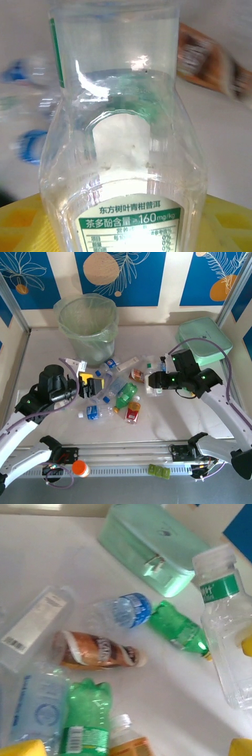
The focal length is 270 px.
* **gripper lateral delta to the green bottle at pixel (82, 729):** 6.4 centimetres left
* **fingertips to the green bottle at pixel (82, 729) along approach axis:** 17.9 centimetres
